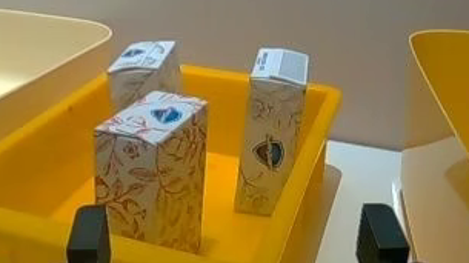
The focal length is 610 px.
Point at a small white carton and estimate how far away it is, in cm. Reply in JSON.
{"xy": [279, 79], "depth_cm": 37.2}
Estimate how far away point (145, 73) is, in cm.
37.9
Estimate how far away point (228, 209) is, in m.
0.417
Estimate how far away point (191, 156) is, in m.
0.326
